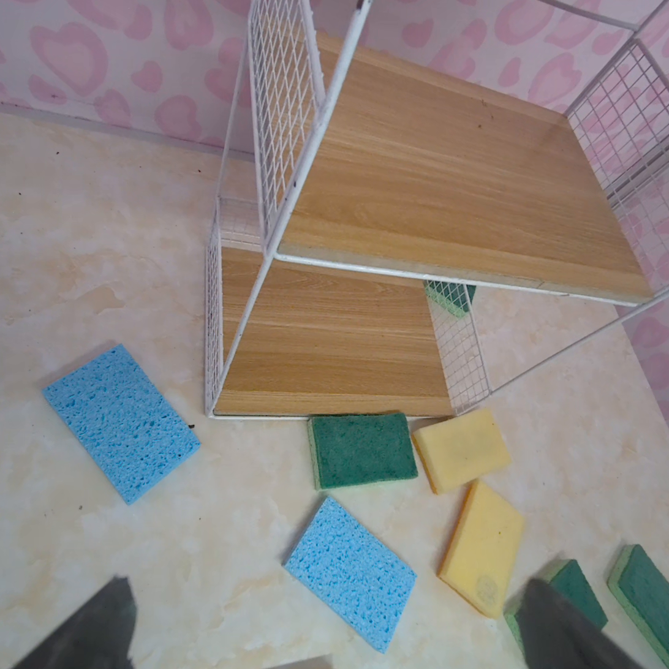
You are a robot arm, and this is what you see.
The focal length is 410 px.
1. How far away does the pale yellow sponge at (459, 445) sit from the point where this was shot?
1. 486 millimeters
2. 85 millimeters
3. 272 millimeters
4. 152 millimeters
1
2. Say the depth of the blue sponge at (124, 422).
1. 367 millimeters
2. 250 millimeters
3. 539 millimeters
1
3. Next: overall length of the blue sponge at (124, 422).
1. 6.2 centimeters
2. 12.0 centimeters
2
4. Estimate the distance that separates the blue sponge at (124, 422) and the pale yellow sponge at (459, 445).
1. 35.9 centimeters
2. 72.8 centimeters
1
